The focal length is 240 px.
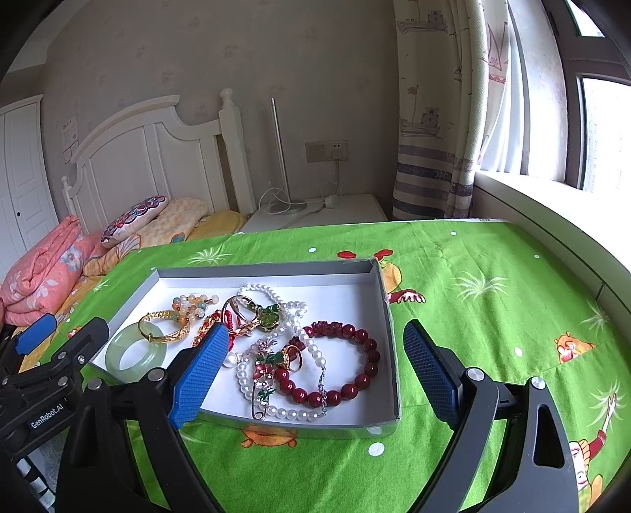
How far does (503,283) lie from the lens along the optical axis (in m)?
0.22

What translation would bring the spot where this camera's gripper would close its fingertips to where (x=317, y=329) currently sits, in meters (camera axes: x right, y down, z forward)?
(-0.001, 0.021, 0.070)

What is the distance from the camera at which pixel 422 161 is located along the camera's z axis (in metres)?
0.63

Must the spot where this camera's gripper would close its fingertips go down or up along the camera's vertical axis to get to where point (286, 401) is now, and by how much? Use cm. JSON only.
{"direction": "down", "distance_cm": 6.2}

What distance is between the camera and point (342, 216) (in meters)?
0.82

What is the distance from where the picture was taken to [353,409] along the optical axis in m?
0.14

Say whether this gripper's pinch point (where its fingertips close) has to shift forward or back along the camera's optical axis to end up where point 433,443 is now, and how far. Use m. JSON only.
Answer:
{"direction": "back", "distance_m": 0.021}

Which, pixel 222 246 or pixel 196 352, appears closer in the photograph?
pixel 196 352

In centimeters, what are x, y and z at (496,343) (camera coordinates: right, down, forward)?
(15.5, 7.1, 16.1)

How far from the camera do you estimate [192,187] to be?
1.00 m

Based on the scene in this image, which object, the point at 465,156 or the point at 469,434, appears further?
the point at 465,156

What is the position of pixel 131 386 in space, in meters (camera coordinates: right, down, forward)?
(-0.063, 0.043, 0.057)

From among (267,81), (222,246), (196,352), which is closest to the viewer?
(196,352)

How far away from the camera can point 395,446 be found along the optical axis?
11.4cm

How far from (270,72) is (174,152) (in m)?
0.56

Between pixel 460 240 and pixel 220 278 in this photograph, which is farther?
pixel 460 240

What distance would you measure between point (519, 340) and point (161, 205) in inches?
45.91

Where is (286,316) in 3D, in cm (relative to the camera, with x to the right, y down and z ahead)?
(-2.7, 4.9, 21.4)

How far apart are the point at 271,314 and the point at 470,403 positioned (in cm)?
19.3

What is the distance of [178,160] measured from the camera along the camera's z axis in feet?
3.06

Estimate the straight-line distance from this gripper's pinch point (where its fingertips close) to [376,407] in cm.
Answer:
7.2

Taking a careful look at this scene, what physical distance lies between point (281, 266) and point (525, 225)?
424 mm

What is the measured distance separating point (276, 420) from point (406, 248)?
0.868 ft

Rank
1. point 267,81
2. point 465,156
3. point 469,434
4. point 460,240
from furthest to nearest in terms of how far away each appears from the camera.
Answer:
point 267,81
point 465,156
point 460,240
point 469,434

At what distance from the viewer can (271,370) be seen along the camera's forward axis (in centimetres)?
16.4

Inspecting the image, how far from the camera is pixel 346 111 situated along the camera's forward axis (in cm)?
84.9

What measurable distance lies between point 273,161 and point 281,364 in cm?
96.1
